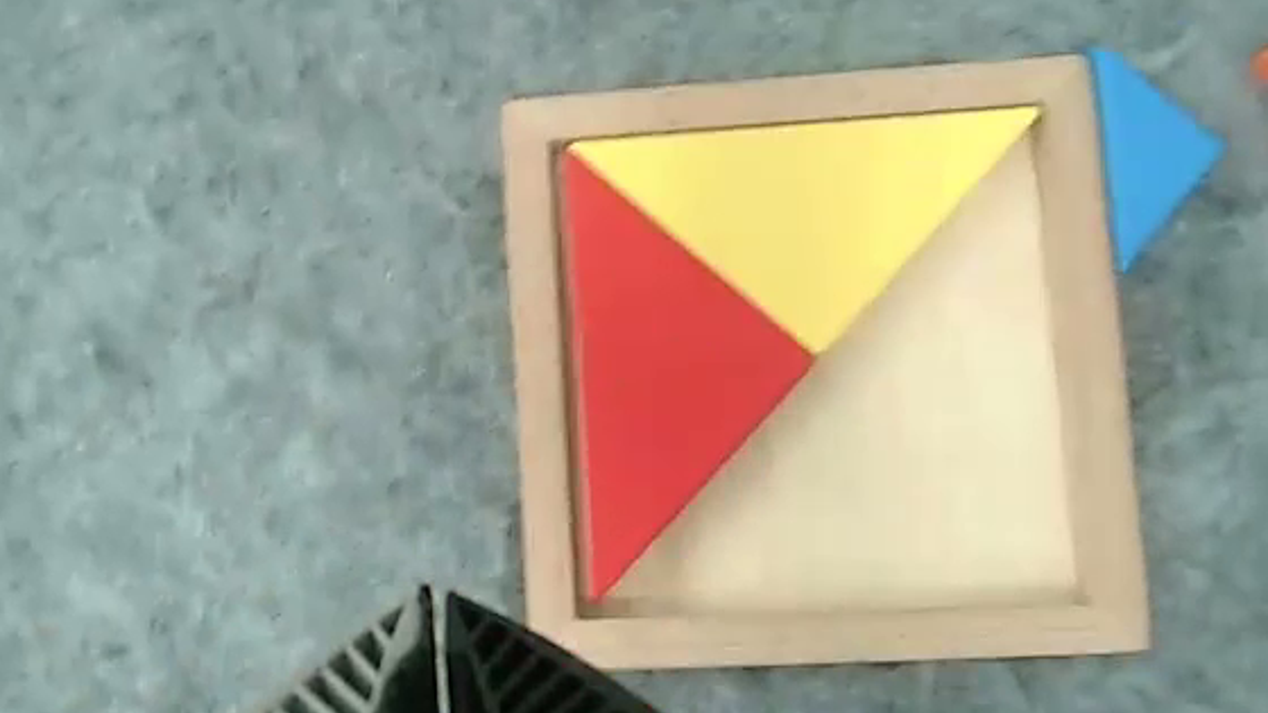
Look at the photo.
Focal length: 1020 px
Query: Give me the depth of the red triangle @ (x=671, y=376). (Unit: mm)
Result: 200 millimeters
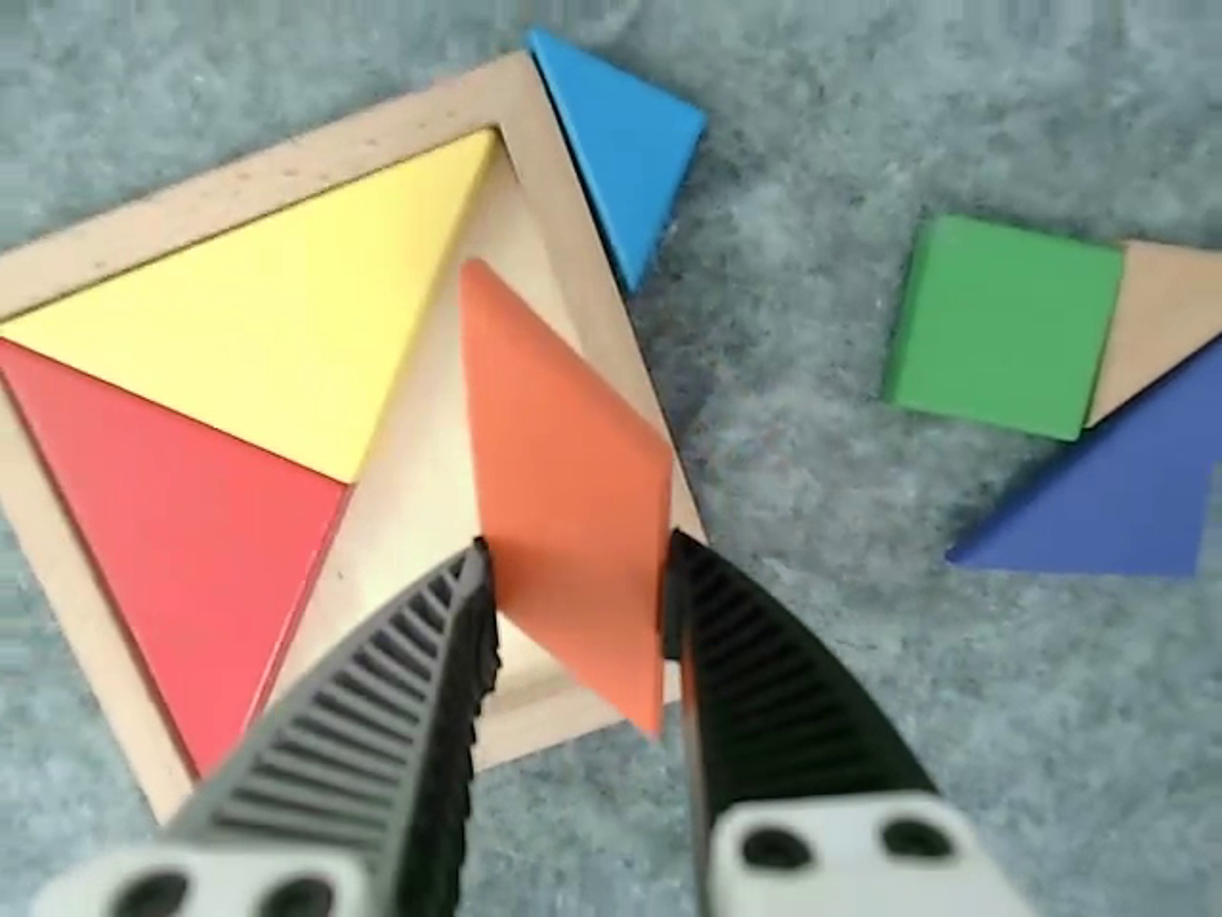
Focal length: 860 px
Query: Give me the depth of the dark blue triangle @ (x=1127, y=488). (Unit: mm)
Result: 156 millimeters
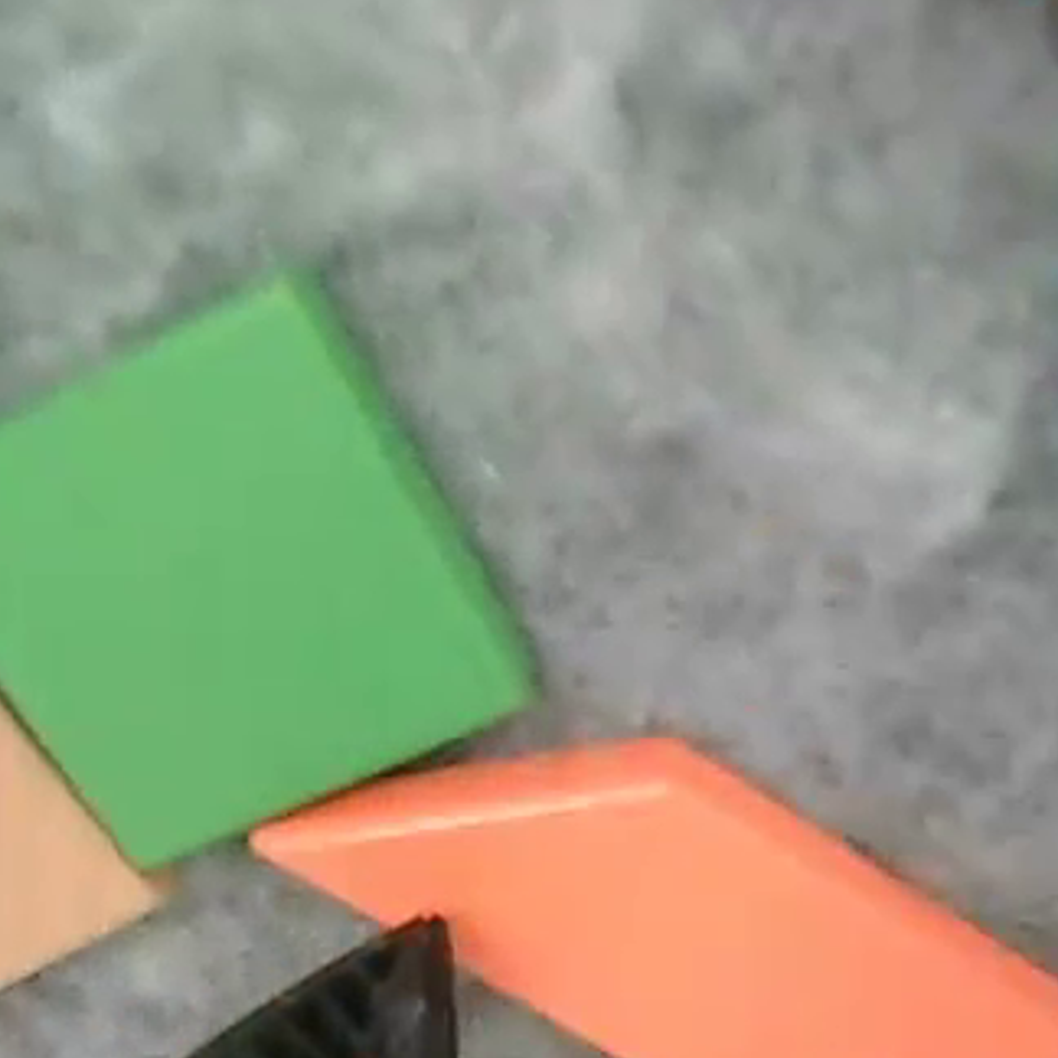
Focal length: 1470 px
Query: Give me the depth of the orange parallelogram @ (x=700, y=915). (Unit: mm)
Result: 124 millimeters
